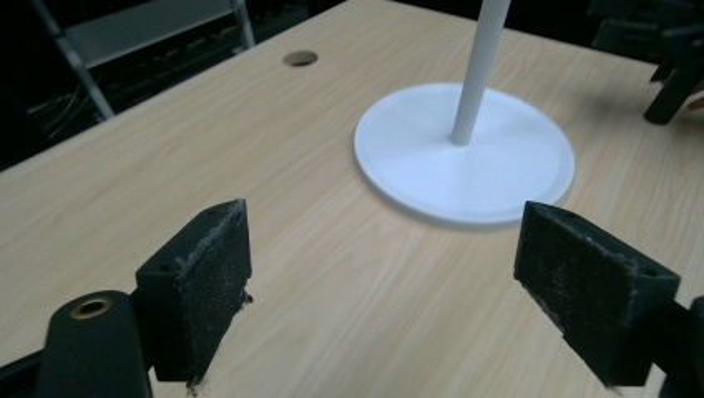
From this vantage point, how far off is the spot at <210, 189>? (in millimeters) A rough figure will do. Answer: Approx. 334 millimetres
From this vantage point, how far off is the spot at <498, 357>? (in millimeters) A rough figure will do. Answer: Approx. 228 millimetres
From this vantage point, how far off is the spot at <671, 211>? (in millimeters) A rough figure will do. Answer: Approx. 304 millimetres
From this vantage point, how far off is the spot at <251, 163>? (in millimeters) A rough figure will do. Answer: Approx. 358 millimetres
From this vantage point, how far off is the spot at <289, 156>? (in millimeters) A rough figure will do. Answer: Approx. 363 millimetres
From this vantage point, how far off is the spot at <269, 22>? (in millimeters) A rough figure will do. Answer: Approx. 2354 millimetres
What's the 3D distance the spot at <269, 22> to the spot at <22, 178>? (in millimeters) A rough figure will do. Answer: Approx. 2313 millimetres
